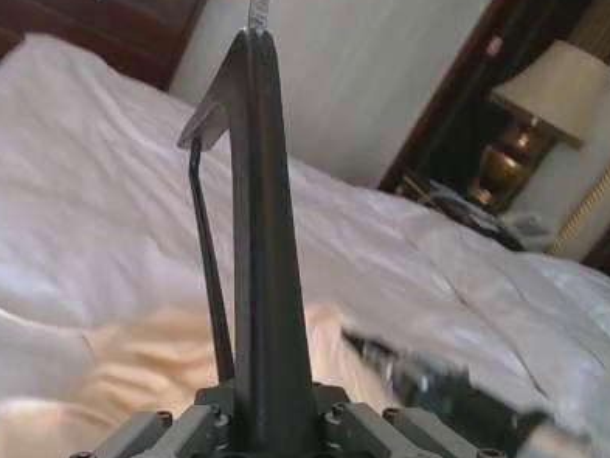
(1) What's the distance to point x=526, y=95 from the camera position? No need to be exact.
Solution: The depth is 2.61m.
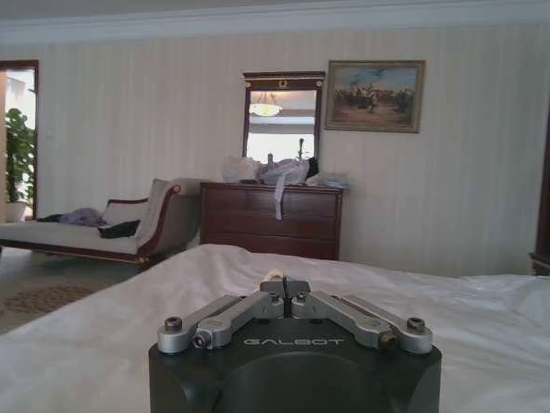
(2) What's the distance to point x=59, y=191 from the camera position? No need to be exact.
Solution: The depth is 3.87m.
